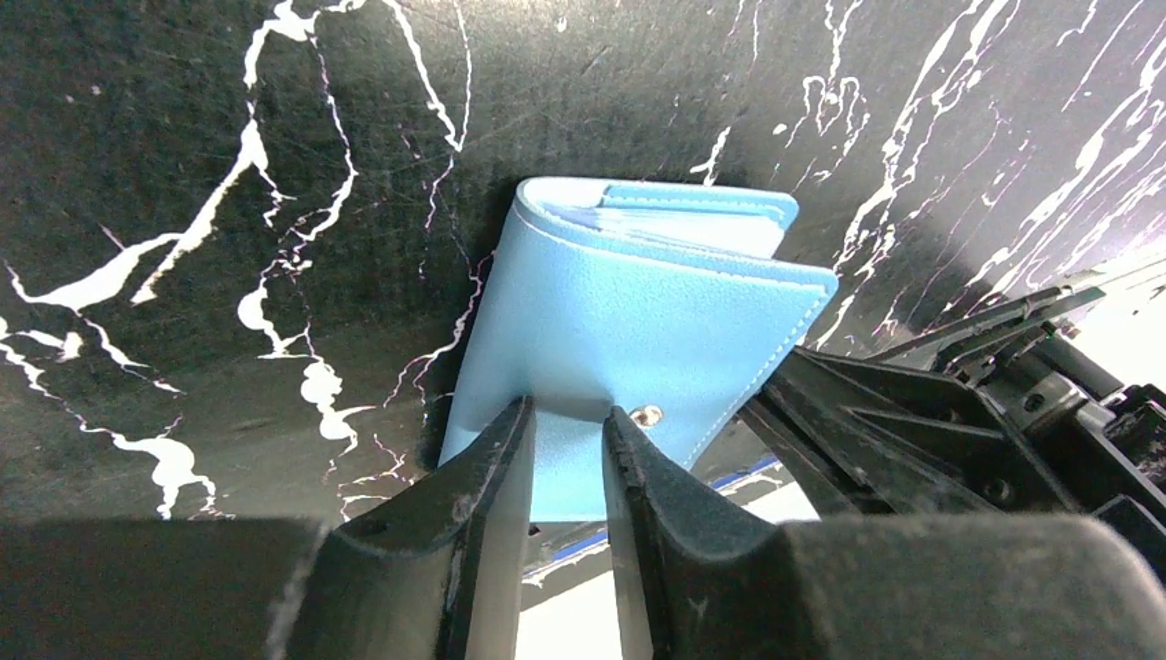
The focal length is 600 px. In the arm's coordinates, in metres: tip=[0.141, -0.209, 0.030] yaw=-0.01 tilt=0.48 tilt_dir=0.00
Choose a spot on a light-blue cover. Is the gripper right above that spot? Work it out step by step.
Light-blue cover: at (645, 312)
Spot straight below the gripper: (562, 406)
Offset right in the picture ≈ 0.016 m
Offset up in the picture ≈ 0.034 m
Picture right, in the arm's axes = (cos(yaw), sin(yaw)) = (cos(-0.01), sin(-0.01)) = (1.000, -0.010)
Picture up, in the arm's axes = (-sin(yaw), cos(yaw)) = (0.010, 1.000)
Move = offset right · picture right + offset up · picture up = 0.016 · (1.000, -0.010) + 0.034 · (0.010, 1.000) = (0.016, 0.034) m
Target = tip + move = (0.141, -0.209) + (0.016, 0.034) = (0.157, -0.175) m
Distance to move = √(0.016² + 0.034²) = 0.038 m
Lined up (within 0.02 m)? 0.038 ≥ 0.02, so no
